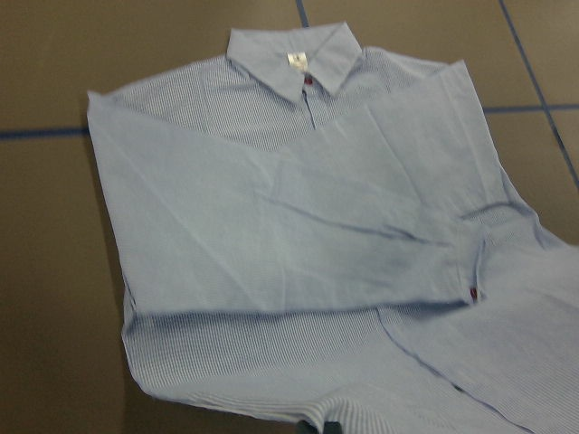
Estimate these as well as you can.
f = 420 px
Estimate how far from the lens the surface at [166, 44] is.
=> 50.3 centimetres
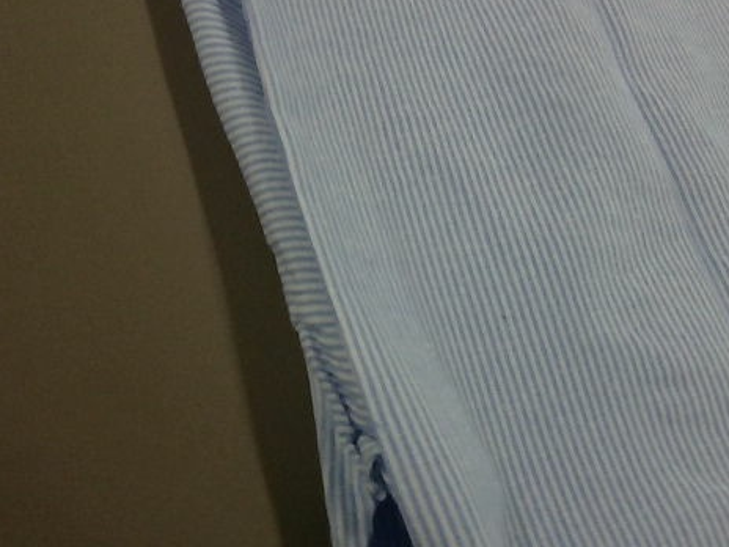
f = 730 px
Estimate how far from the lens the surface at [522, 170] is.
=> 20.7 centimetres
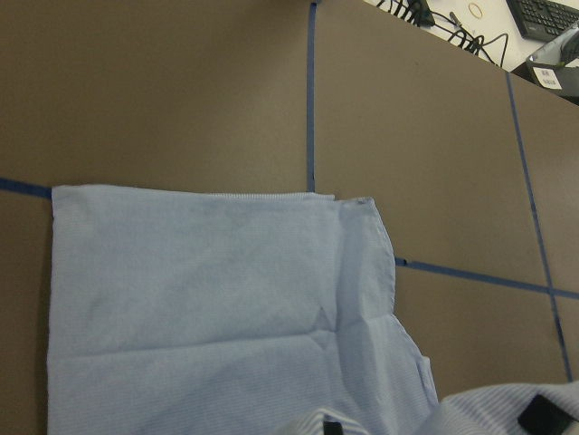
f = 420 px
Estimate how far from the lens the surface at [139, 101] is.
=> 41.7 centimetres
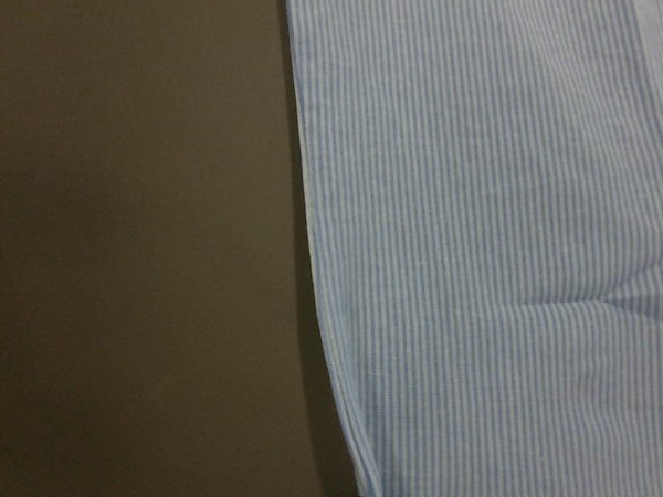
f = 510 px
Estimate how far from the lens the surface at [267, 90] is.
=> 18.5 centimetres
